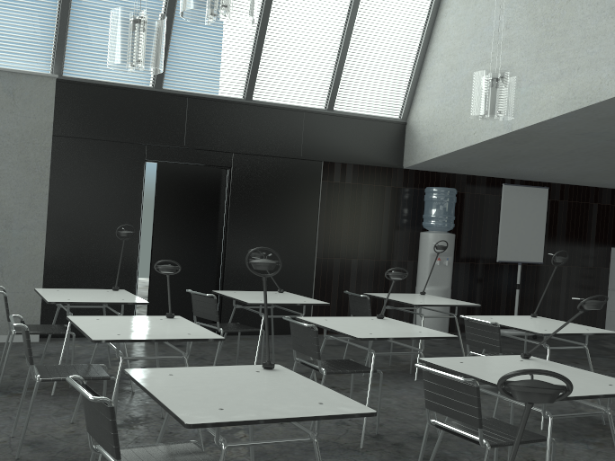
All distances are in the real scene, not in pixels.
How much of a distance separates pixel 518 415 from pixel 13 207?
484 cm

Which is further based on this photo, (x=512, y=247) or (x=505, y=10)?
(x=512, y=247)

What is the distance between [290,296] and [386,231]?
116 inches

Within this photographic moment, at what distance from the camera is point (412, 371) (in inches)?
282

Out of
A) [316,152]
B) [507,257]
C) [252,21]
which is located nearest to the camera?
[252,21]

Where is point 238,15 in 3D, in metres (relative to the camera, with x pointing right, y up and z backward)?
(-0.34, 1.07, -3.97)

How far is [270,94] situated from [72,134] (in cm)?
216

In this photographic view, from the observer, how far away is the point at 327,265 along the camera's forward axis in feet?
29.9

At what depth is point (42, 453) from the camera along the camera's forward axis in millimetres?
4246

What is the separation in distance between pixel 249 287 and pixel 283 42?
8.76 feet

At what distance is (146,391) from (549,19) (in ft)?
19.2

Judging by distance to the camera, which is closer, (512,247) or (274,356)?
(274,356)

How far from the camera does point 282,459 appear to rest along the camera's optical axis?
14.3 feet

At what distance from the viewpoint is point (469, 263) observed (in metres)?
9.97

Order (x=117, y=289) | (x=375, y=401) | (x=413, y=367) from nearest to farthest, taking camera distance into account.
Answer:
(x=375, y=401), (x=117, y=289), (x=413, y=367)

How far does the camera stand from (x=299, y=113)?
8889 mm

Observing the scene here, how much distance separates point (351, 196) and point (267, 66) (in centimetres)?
176

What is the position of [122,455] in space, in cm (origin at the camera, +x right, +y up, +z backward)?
(-69, -83, -297)

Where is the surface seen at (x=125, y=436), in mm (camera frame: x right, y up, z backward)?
(-1056, -1195, -4644)

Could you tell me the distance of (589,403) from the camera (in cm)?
363

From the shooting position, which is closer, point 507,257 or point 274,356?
point 274,356

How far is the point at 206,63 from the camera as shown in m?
8.29

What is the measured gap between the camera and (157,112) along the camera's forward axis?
820 centimetres
